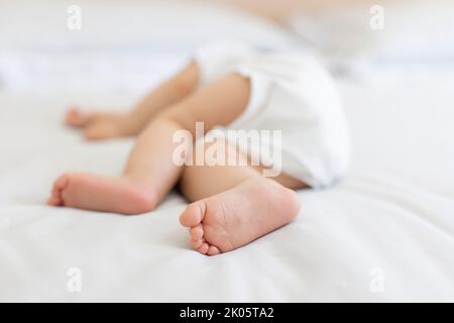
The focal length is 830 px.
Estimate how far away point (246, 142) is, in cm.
84.5
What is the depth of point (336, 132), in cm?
89.0
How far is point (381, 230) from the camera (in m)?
0.733
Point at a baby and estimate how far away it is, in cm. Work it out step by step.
Pixel: (220, 110)
Edge pixels: (48, 199), (341, 112)
Span in pixels = sqrt((341 - 48)**2 + (199 - 112)**2) = 306 px
True span ~ 32.0 cm
Distance from the camera = focal length * true span / span in pixels = 830 * 32.0 / 306 = 86.8 cm
